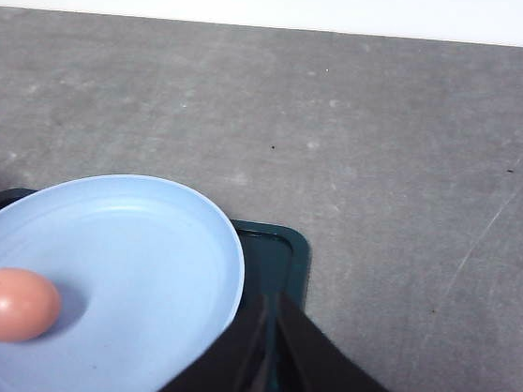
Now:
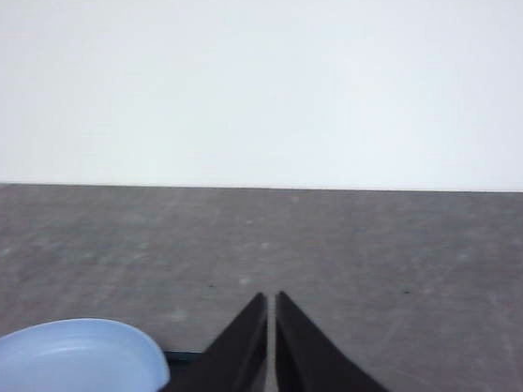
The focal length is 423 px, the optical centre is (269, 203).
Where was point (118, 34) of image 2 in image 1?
out of view
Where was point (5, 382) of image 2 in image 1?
[50, 241]
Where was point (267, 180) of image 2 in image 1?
[333, 21]
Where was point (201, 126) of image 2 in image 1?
out of view
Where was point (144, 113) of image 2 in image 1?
out of view
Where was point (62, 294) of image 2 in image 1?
[103, 143]
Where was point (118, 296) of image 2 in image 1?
[168, 151]
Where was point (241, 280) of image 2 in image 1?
[308, 144]
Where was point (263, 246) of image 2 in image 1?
[333, 103]
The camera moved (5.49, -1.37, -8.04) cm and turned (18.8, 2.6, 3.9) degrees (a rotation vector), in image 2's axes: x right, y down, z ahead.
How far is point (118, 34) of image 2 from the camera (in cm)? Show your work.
Same point in image 1: out of view, so can't triangulate
Depth by eye ≈ 65.7 cm
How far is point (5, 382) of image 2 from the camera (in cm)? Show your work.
Same point in image 1: (50, 241)
Lens distortion: small
Without the rotation = (50, 241) rotated by (-18.8, -2.6, -3.9) degrees = (10, 412)
Shift in y = 412 − 382 = 30 px
Pixels from centre = 412 − 203 = 209 px
Depth = (focal length × move down − pixels from centre × move ahead) ÷ shift = (423 × (-1.37) − 209 × (-8.04)) ÷ 30 = (-579.51 − (-1680.36)) ÷ 30 = 1100.85 ÷ 30 = 36.7 cm
